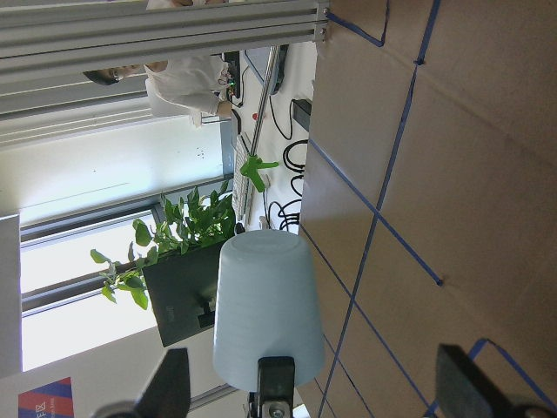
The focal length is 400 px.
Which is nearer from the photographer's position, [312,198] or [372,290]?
[372,290]

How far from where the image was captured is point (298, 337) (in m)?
0.25

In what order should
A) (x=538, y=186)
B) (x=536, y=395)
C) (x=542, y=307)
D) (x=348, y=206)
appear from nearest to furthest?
(x=538, y=186), (x=542, y=307), (x=536, y=395), (x=348, y=206)

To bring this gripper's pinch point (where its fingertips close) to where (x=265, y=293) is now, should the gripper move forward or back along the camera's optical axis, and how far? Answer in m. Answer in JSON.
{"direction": "forward", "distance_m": 0.078}

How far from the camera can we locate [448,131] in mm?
480

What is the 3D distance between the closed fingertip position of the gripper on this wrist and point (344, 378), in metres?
0.90

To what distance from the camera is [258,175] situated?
1.19 m

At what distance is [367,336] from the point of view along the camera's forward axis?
80.9 centimetres

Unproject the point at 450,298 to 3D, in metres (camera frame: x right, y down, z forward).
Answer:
(0.232, 0.122, 0.553)

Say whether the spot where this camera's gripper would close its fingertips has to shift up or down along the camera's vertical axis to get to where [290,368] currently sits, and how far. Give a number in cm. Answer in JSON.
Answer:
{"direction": "down", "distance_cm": 3.6}

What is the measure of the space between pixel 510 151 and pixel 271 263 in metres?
0.31

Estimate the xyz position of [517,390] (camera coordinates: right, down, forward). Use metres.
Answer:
(0.287, 0.220, 0.487)

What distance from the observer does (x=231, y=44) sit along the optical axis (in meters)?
0.59

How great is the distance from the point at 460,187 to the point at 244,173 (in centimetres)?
75.6

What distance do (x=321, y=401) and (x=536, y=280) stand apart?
0.91m

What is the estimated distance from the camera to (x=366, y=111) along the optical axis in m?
0.61

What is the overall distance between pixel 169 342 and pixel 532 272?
120.6 cm

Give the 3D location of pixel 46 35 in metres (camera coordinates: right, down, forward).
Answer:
(-0.282, -0.210, 0.486)

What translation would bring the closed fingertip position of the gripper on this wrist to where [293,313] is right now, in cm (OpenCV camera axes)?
(-0.4, 0.5, 8.3)

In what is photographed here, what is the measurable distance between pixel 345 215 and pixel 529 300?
1.192 feet

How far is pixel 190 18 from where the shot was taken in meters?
0.55

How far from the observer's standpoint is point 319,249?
908mm

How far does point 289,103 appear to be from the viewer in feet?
3.35

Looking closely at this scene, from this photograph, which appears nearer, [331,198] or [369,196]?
[369,196]

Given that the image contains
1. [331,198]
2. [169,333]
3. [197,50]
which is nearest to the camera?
[197,50]

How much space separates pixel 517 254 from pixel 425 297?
0.19 meters

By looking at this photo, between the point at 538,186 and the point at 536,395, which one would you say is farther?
the point at 536,395
